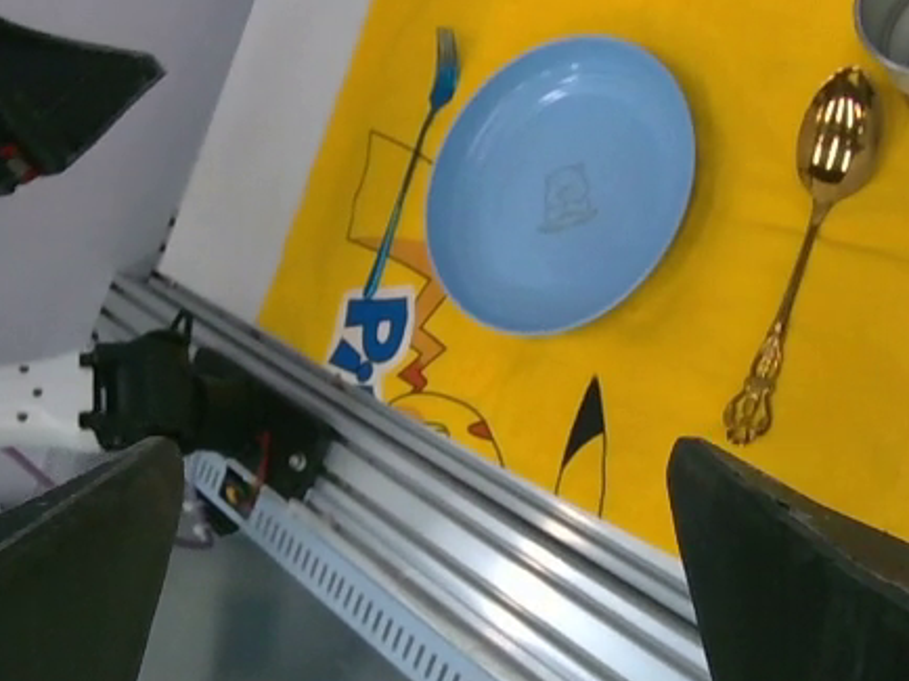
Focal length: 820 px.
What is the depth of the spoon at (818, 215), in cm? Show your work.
Real size: about 19.6 cm
Opposite edges: (759, 436), (858, 70)
Apparent size = sqrt((858 - 759)^2 + (436 - 70)^2) = 379 px
Depth = focal length * real size / apparent size = 820 * 19.6 / 379 = 42.4 cm
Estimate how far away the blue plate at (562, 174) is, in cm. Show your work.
Real size: about 19.7 cm
Opposite edges: (490, 326), (631, 45)
Apparent size = sqrt((631 - 490)^2 + (326 - 45)^2) = 314 px
Depth = focal length * real size / apparent size = 820 * 19.7 / 314 = 51.4 cm
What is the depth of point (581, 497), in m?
0.500
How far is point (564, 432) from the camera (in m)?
0.515
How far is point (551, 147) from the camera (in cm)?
55.1
